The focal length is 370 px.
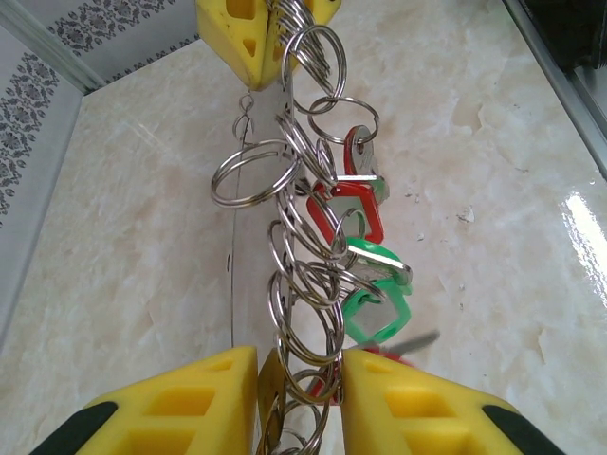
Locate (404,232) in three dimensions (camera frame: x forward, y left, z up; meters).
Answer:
(0.335, -0.096, -0.002)

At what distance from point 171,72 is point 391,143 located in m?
0.445

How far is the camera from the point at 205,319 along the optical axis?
38.4 cm

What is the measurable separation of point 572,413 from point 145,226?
468 millimetres

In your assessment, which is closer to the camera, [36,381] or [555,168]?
[555,168]

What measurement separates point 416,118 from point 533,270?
0.615 ft

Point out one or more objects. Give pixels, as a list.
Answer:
- green tag (379, 303)
- red tag (356, 204)
- small silver split rings (303, 283)

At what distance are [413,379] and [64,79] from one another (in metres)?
0.909

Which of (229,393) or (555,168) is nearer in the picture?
(229,393)

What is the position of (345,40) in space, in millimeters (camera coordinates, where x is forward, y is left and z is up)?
(485, -64, 249)

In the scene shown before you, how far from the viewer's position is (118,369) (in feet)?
1.322

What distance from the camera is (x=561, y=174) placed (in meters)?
0.300

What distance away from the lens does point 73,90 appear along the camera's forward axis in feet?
2.513

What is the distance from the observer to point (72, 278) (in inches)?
19.89

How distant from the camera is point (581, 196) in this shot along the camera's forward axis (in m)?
0.287

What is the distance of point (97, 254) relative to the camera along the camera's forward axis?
1.658 ft

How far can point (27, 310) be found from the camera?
51.5 centimetres

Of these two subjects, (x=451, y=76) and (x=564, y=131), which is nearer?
(x=564, y=131)
